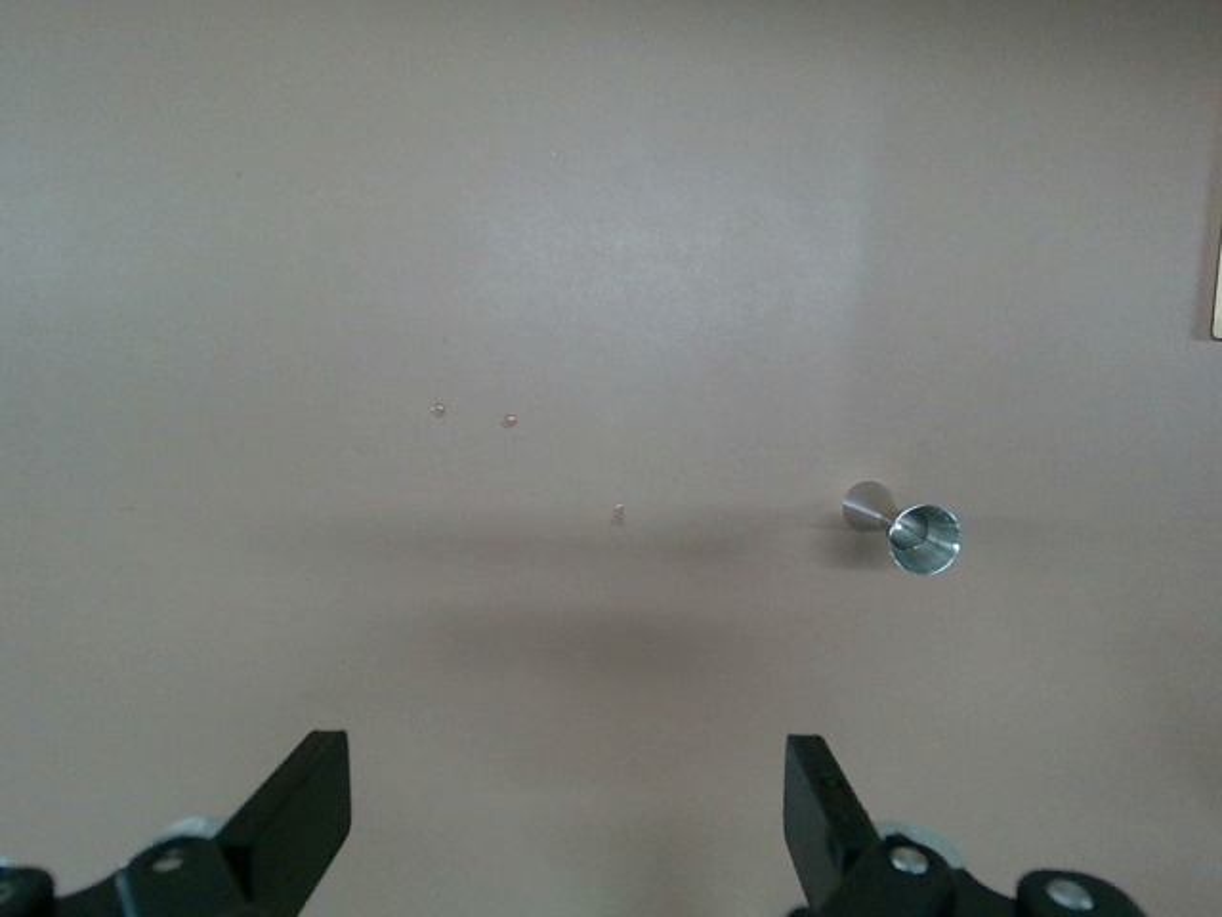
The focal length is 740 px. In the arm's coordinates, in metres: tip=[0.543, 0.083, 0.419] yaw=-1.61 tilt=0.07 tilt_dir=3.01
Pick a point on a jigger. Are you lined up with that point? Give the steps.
Jigger: pixel (923, 533)
Spot straight below the gripper: (608, 461)
Gap right in the image ≈ 0.222 m
Gap up in the image ≈ -0.044 m
Image right, in the arm's axes = (cos(yaw), sin(yaw)) = (cos(-1.61), sin(-1.61)) = (-0.039, -0.999)
Image up, in the arm's axes = (-sin(yaw), cos(yaw)) = (0.999, -0.039)
Move = gap right × image right + gap up × image up = 0.222 × (-0.039, -0.999) + (-0.044) × (0.999, -0.039) = (-0.053, -0.220) m
Target = tip + move = (0.543, 0.083) + (-0.053, -0.220) = (0.490, -0.137) m
Length of the move = √((-0.053)² + (-0.220)²) = 0.226 m
Lined up (within 0.02 m)? 0.226 ≥ 0.02, so no
